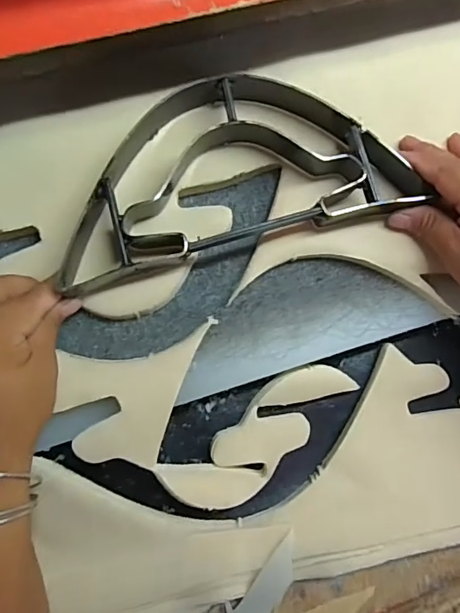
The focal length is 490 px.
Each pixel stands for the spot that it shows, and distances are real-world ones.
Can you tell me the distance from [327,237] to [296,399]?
12.7cm

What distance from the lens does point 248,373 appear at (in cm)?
36.0

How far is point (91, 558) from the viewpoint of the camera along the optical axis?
1.123 feet

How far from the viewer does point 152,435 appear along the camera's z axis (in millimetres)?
344

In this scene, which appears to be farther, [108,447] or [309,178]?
[309,178]

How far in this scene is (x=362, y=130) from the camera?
1.127 feet

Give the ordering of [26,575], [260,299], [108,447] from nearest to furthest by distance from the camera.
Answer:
[26,575] → [108,447] → [260,299]

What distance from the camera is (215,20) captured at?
31.1 cm

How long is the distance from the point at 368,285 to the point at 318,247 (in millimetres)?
50

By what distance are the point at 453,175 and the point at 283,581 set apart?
0.299m

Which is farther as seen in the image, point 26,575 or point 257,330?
point 257,330

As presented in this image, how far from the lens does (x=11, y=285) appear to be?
1.029 feet

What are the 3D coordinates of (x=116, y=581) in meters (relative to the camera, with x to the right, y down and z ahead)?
(-0.078, 0.191, 0.342)

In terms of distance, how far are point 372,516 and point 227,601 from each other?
11.9cm

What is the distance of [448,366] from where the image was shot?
1.321ft

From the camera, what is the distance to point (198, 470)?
35.7 cm

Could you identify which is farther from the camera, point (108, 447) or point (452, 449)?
point (452, 449)

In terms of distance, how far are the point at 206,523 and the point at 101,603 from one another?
87 mm

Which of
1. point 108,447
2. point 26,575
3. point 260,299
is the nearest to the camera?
point 26,575

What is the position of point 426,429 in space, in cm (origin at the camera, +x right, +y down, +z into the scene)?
(15.5, 9.7, 37.5)

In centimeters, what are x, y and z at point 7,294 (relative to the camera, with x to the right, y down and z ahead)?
(-13.4, -0.7, 30.7)

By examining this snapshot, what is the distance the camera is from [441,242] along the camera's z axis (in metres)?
0.340

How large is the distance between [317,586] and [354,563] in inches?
1.46
